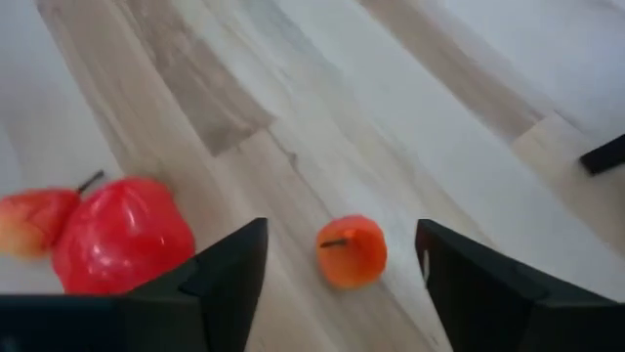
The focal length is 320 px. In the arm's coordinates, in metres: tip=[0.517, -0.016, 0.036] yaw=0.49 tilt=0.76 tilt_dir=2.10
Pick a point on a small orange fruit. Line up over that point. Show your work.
Small orange fruit: at (353, 251)
Going straight down, the gripper lands at: (340, 245)
Error right in the image ≈ 0.005 m
Error up in the image ≈ -0.003 m
Image right, in the arm's axes = (cos(yaw), sin(yaw)) = (cos(0.49), sin(0.49)) = (0.882, 0.471)
Image up, in the arm's axes = (-sin(yaw), cos(yaw)) = (-0.471, 0.882)
Move = error right · image right + error up · image up = 0.005 · (0.882, 0.471) + (-0.003) · (-0.471, 0.882) = (0.006, 0.000) m
Target = tip + move = (0.517, -0.016) + (0.006, 0.000) = (0.523, -0.016) m
Length of the move = √(0.006² + 0.000²) = 0.006 m
Lined up already (within 0.02 m)? 0.006 < 0.02, so yes
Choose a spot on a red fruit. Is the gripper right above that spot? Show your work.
Red fruit: at (123, 235)
Going straight down, the gripper lands at: (340, 245)
Error right in the image ≈ -0.091 m
Error up in the image ≈ 0.003 m
Image right, in the arm's axes = (cos(yaw), sin(yaw)) = (cos(0.49), sin(0.49)) = (0.882, 0.471)
Image up, in the arm's axes = (-sin(yaw), cos(yaw)) = (-0.471, 0.882)
Move = error right · image right + error up · image up = -0.091 · (0.882, 0.471) + 0.003 · (-0.471, 0.882) = (-0.082, -0.040) m
Target = tip + move = (0.517, -0.016) + (-0.082, -0.040) = (0.435, -0.056) m
Length of the move = √((-0.082)² + (-0.040)²) = 0.091 m
Lined up (within 0.02 m)? 0.091 ≥ 0.02, so no
